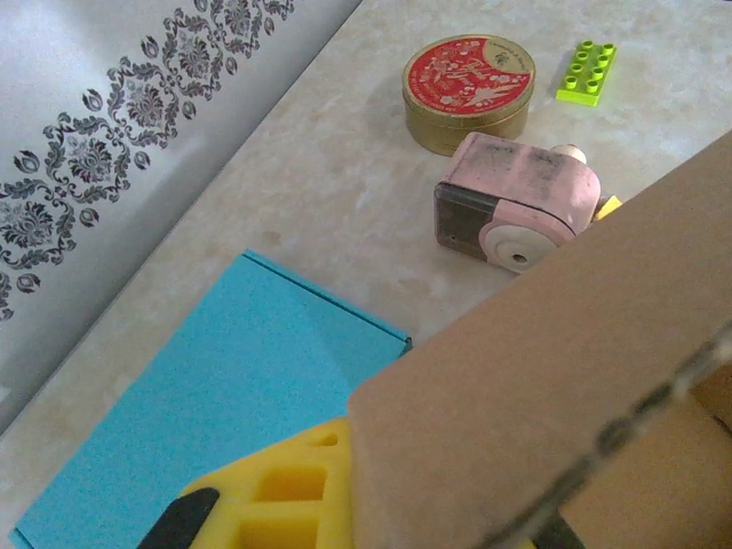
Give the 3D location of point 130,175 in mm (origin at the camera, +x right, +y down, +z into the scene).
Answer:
(-175, -79, 343)

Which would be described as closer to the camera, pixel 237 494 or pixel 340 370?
pixel 237 494

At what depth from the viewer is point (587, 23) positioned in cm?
40.5

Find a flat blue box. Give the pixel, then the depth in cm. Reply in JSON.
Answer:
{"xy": [207, 424], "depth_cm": 24.2}

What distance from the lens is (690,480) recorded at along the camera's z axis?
0.21m

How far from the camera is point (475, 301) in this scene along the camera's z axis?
28.6 cm

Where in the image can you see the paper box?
[538, 366]

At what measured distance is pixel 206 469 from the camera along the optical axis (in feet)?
0.76

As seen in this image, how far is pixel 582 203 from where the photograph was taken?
0.25 meters

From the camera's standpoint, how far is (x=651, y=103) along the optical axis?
1.129ft

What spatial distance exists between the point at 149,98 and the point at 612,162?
0.34 m

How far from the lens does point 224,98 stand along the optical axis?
0.40 meters

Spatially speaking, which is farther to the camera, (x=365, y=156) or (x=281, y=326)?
(x=365, y=156)

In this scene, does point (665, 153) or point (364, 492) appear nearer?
point (364, 492)

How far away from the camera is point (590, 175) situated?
26.0 centimetres

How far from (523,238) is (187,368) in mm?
206

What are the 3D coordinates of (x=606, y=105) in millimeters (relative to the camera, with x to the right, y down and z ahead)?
(195, -136, 350)

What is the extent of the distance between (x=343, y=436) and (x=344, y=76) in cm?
40.8

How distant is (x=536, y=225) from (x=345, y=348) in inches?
4.88
